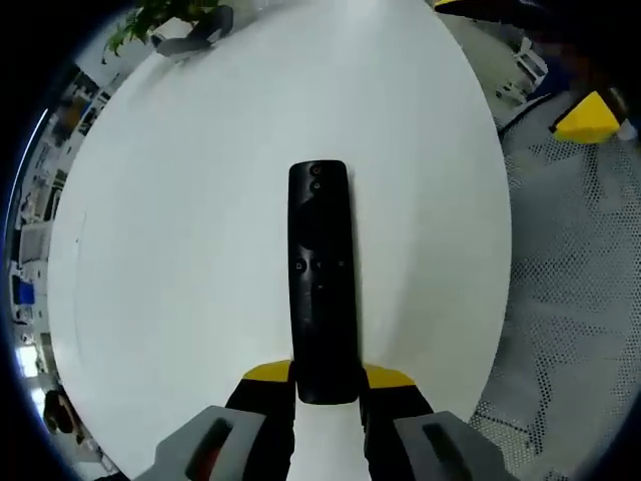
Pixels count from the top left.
- depth from camera for the remote @ column 321, row 271
Report lengths in inches. Digits only.
= 4.4
- depth from camera for the white table @ column 180, row 220
Report lengths in inches. Digits only.
= 5.9
- depth from camera for the spot at column 224, row 137
Report lengths in inches. Digits only.
= 6.2
- depth from camera for the spot at column 243, row 107
Report lengths in inches. Digits only.
= 6.4
